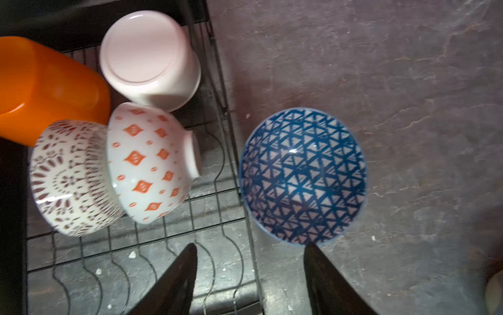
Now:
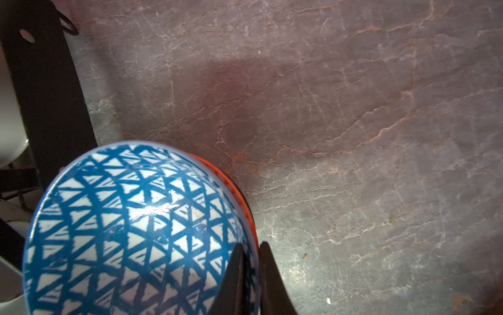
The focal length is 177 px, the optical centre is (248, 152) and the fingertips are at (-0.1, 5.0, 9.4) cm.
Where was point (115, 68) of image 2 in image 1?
[236, 64]
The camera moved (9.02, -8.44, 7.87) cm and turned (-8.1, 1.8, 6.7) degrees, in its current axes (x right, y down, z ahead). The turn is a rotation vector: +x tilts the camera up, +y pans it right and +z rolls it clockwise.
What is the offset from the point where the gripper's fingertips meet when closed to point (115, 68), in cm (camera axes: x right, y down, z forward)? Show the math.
In image 1: (236, 64)
Lens distortion: small
Corrected for the turn = (236, 64) rotated by (8.1, -1.8, -6.7) degrees = (216, 32)
Shift in x = 216 − 115 = 101 px
Pixels from centre = 216 − 248 = -32 px
Depth = (focal length × move right − pixels from centre × move ahead) ÷ shift = (177 × 9.02 − (-32) × 7.87) ÷ 101 = (1596.54 − (-251.84)) ÷ 101 = 1848.38 ÷ 101 = 18.3 cm
Right of the camera ≈ -13.8 cm
Down from the camera ≈ -8.2 cm
From the fingertips = (right, down, depth) − fingertips = (-13.8, -8.2, 18.3) − (-0.1, 5.0, 9.4) = (-13.7, -13.2, 8.9) cm
Between the fingers? no
